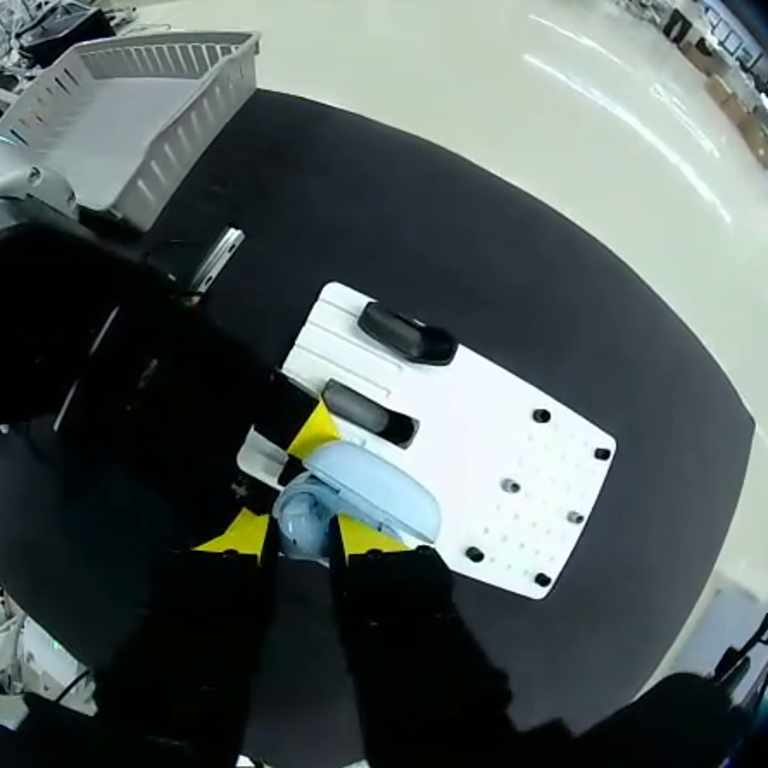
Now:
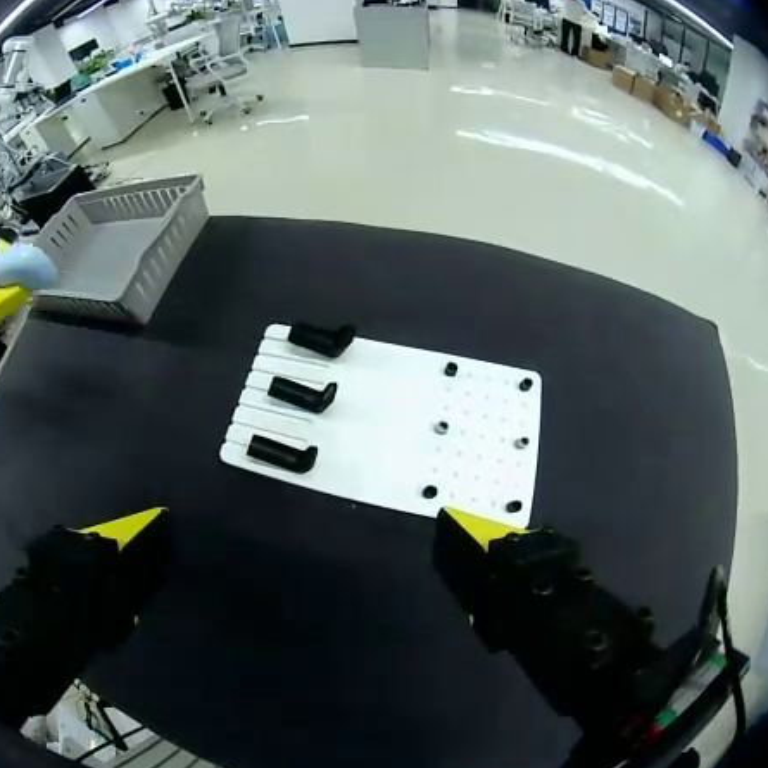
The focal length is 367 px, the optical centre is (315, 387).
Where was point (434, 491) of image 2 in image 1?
[479, 554]
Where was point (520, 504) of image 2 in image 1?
[548, 579]
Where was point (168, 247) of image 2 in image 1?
[192, 128]
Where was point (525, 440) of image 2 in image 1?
[578, 515]
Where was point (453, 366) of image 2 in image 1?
[545, 414]
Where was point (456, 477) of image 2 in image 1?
[504, 541]
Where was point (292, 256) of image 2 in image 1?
[373, 180]
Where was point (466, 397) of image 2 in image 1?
[544, 453]
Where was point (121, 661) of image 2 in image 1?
[105, 648]
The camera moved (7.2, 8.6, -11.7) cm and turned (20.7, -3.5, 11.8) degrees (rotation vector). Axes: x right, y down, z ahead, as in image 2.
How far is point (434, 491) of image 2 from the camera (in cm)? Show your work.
Same point in image 1: (479, 554)
Lens distortion: too large to triangulate
Estimated depth ≈ 29.5 cm
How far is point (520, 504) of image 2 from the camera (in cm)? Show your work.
Same point in image 1: (548, 579)
Lens distortion: too large to triangulate
Estimated depth ≈ 27.7 cm
